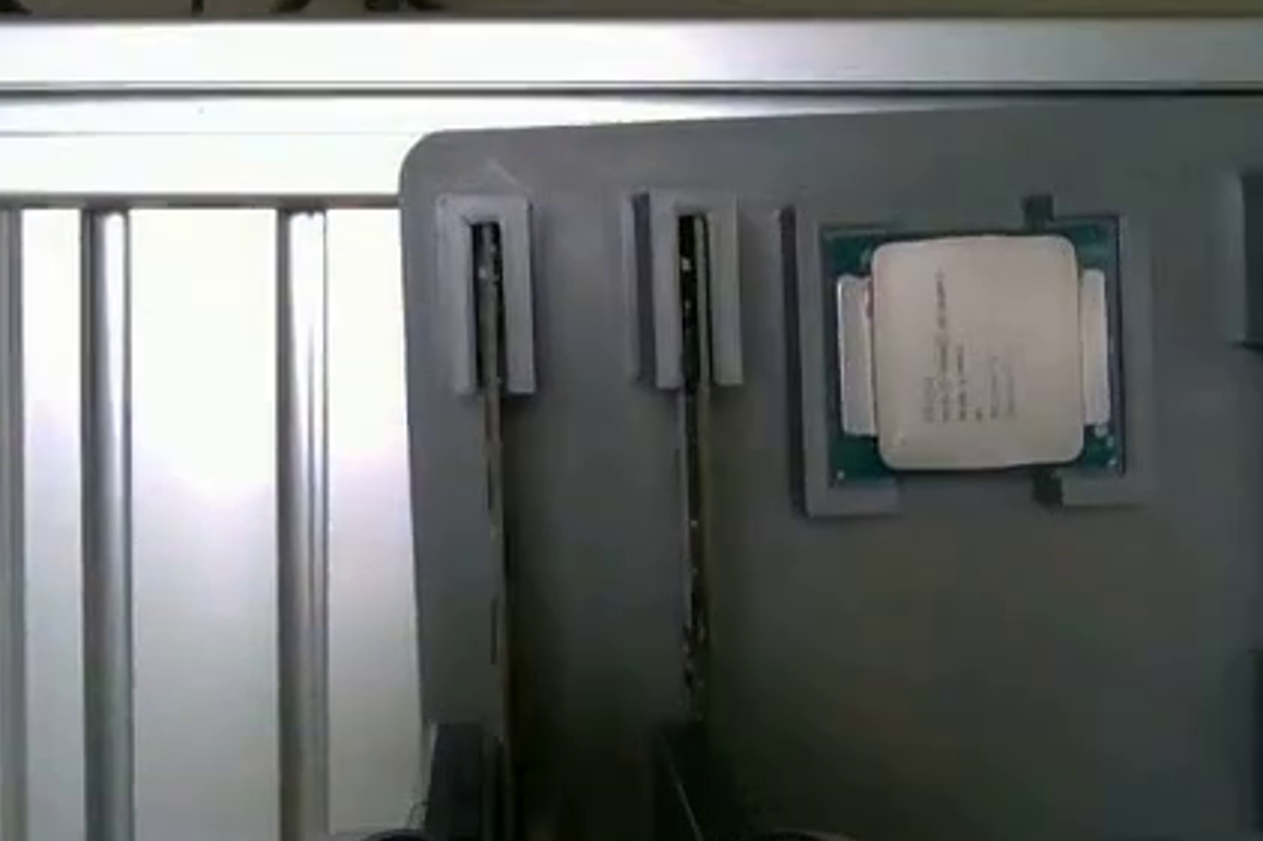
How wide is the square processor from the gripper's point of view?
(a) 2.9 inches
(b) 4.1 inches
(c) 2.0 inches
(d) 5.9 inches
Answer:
c
